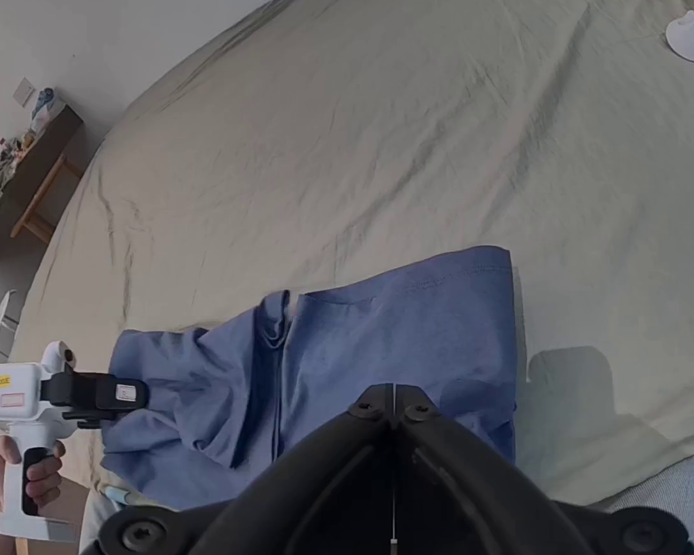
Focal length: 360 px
**Let me know how far beyond the spot at pixel x=438, y=367 the spot at pixel x=94, y=131 sits along the viewing direction. Tell me briefly.**
1365 millimeters.

**Which one's further back, the spot at pixel x=309, y=345 or the spot at pixel x=343, y=484? Answer in a sentence.**
My answer is the spot at pixel x=309, y=345.

**How long would a straight line from the spot at pixel x=385, y=265 to the spot at pixel x=309, y=345 be? Answer in a sentence.**
The distance is about 96 millimeters.

